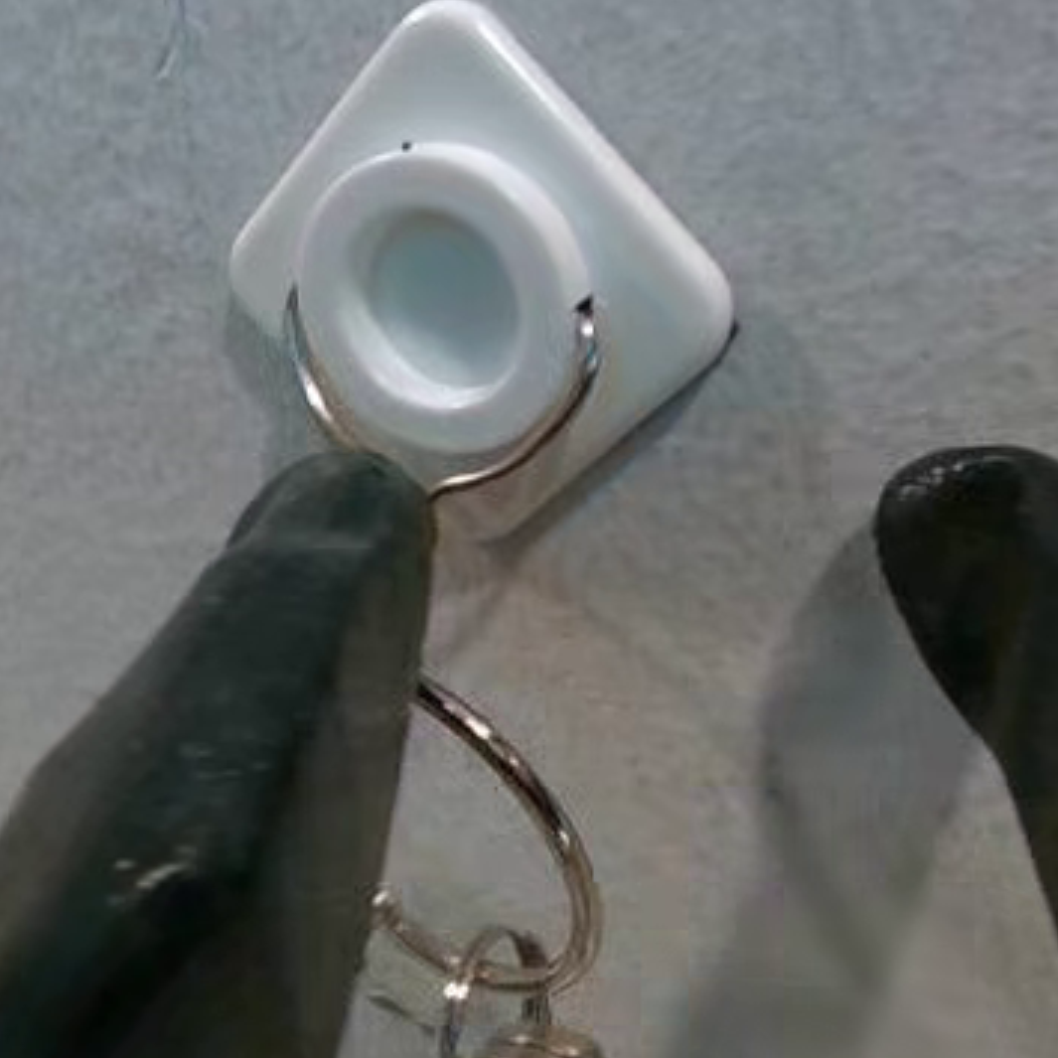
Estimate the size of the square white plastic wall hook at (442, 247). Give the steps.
Actual span ≈ 4.1 cm
Endpoints: (324, 116), (615, 439)
Apparent span = √((615 - 324)² + (439 - 116)²) = 435 px
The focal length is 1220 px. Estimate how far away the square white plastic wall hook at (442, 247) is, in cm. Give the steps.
Depth = focal length × actual span / apparent span = 1220 × 4.1 / 435 = 11.5 cm
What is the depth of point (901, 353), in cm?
10.4
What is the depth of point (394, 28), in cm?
11.0
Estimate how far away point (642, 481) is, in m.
0.118
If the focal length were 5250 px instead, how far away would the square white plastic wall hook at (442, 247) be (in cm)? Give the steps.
Depth = focal length × actual span / apparent span = 5250 × 4.1 / 435 = 49.5 cm
